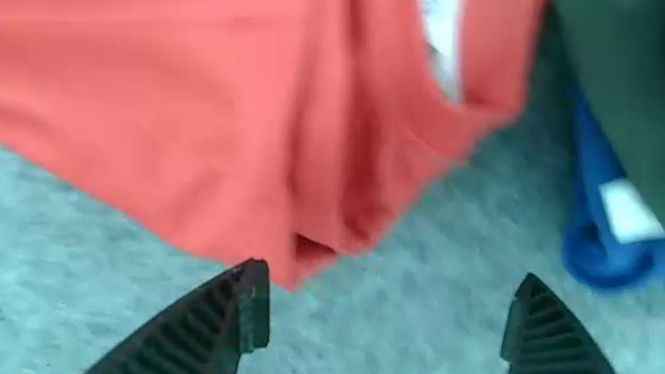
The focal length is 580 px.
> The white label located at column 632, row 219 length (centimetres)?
1.6 centimetres.
